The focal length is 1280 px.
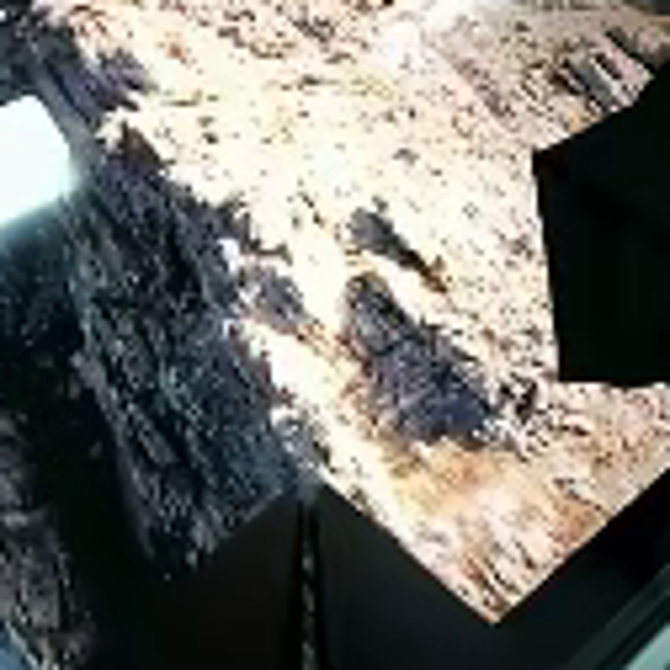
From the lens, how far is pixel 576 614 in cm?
70.7

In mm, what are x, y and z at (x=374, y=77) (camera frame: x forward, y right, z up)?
(753, 23, 152)

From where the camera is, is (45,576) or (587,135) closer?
(45,576)

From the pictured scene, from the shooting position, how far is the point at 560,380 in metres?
0.746

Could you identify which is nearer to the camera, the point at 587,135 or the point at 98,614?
the point at 98,614

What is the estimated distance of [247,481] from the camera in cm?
63.3

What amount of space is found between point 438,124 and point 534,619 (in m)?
0.291

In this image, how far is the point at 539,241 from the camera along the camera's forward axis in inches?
30.33

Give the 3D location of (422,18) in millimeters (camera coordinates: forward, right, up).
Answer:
(787, 53, 194)

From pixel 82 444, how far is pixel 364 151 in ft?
0.808

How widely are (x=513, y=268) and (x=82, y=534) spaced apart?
307 millimetres

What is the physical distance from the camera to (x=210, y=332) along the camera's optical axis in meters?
0.650

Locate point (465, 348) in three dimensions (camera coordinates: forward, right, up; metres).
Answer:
(0.720, 0.073, -0.007)

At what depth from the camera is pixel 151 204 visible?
2.161 feet

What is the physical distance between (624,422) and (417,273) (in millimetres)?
154

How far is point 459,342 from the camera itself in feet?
2.361

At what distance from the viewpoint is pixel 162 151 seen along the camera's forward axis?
67.1 cm

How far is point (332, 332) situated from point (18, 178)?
182 mm

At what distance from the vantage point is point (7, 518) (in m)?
0.573

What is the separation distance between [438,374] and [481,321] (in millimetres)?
47
